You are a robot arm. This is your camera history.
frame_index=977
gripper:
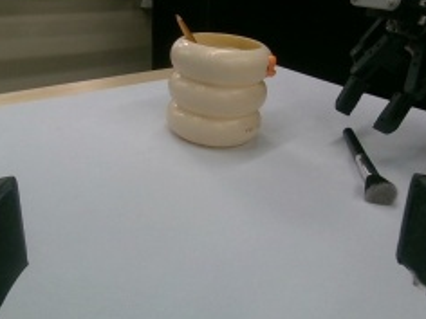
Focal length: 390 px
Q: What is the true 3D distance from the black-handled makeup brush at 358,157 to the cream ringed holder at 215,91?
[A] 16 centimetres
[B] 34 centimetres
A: A
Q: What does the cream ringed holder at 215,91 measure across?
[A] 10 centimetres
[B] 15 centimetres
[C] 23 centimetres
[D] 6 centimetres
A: A
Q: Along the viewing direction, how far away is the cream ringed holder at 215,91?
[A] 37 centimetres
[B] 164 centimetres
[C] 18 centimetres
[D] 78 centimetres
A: A
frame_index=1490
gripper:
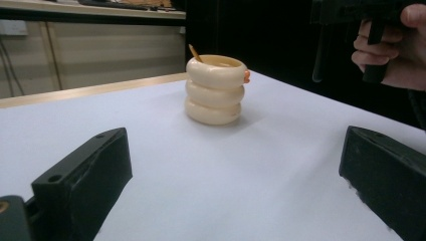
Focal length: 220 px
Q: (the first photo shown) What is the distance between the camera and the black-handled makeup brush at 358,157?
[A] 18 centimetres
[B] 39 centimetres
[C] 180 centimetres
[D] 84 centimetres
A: B
